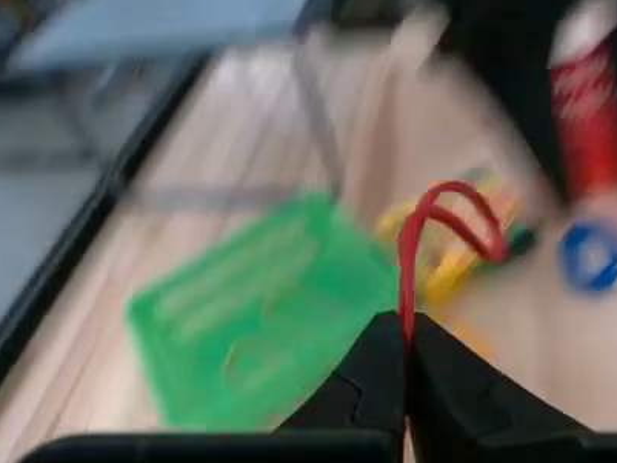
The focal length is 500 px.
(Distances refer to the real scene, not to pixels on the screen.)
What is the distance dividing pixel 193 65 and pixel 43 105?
2422 millimetres

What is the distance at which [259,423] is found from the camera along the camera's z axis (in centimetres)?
30.7

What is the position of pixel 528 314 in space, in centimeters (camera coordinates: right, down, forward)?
(14.3, 5.4, 31.0)

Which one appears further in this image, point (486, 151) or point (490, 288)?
point (486, 151)

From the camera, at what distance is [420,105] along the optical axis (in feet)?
1.624

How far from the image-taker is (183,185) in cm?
50.7

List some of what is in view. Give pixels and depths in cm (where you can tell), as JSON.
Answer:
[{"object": "green tray", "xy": [265, 317], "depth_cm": 36.4}, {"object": "thin red rubber band", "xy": [448, 216]}]

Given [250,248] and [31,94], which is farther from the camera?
[31,94]

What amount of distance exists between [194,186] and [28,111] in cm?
263.1

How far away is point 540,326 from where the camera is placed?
30.2cm

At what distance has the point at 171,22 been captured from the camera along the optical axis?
0.380 m

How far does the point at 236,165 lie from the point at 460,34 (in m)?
0.363

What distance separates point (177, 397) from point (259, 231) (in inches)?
4.77

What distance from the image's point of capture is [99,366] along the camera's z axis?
1.248 ft

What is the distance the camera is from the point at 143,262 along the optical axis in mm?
446

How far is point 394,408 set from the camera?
6.4 cm

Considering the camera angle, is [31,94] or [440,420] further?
[31,94]

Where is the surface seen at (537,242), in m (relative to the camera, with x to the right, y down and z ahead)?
(0.162, 0.007, 0.337)
